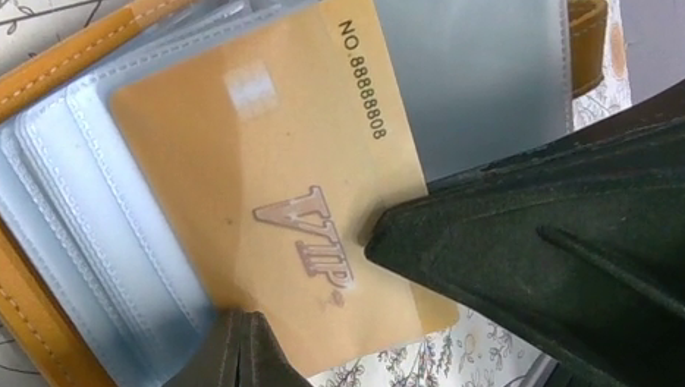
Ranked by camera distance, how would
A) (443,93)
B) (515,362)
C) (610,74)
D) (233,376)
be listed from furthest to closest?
(610,74), (515,362), (443,93), (233,376)

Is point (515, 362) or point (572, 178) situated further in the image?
point (515, 362)

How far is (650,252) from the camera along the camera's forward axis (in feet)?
0.476

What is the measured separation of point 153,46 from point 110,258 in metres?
0.043

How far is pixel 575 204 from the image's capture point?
0.455 feet

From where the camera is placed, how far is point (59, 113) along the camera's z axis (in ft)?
0.366

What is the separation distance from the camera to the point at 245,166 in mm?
130

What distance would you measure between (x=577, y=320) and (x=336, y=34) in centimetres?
8.6

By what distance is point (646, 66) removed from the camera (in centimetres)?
55.5

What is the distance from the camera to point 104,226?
120 millimetres

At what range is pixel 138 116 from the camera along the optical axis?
12.2 centimetres

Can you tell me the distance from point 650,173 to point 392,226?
50 mm

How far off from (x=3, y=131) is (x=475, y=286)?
10.3 centimetres

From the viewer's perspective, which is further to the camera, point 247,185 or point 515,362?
point 515,362

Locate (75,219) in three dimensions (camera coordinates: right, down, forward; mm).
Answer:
(-51, 5, 115)

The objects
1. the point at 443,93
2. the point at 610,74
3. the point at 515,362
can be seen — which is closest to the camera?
the point at 443,93

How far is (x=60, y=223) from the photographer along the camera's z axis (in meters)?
0.114

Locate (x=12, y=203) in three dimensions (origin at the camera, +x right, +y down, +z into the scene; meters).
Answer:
(-0.060, 0.002, 0.107)

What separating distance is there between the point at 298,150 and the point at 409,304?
49 mm

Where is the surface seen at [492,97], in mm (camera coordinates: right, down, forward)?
(32, -21, 145)

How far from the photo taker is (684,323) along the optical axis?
5.95 inches

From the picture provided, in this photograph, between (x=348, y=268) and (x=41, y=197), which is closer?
(x=41, y=197)
